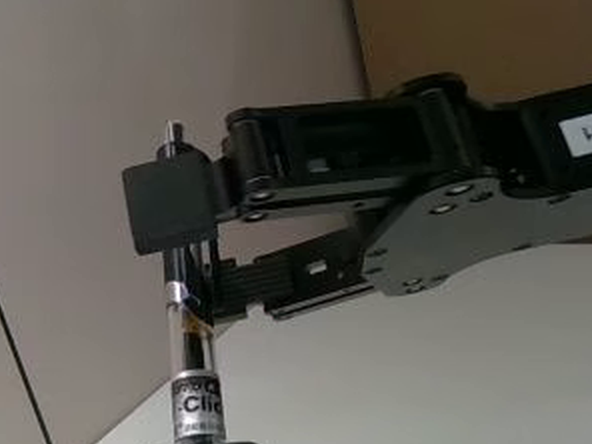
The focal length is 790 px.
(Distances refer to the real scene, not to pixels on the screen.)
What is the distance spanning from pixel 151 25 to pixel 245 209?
549mm

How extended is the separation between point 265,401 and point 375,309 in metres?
0.17

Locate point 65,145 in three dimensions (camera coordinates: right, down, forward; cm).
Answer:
(-17.7, -5.9, 58.8)

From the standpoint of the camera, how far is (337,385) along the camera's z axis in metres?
0.62

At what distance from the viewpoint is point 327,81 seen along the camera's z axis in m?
0.92

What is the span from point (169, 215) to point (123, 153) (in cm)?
50.0

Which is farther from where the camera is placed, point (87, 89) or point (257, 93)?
point (257, 93)

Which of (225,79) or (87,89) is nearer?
(87,89)

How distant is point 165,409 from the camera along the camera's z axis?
25.08 inches

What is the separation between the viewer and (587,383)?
600mm

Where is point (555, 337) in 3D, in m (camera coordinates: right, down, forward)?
(0.202, 0.091, 0.665)

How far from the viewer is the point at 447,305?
732 mm

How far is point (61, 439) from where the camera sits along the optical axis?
579 mm

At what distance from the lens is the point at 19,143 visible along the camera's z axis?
0.55 metres

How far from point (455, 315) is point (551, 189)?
21.47 inches

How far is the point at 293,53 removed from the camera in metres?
0.86

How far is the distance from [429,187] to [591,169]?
1.63 inches

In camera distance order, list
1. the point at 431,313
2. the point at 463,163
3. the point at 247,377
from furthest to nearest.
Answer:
the point at 431,313 > the point at 247,377 > the point at 463,163

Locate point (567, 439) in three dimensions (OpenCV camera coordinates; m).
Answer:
(0.171, 0.139, 0.539)

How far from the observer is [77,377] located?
0.59m

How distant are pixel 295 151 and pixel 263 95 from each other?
669 mm

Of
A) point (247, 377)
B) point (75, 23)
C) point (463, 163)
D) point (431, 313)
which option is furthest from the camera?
point (431, 313)
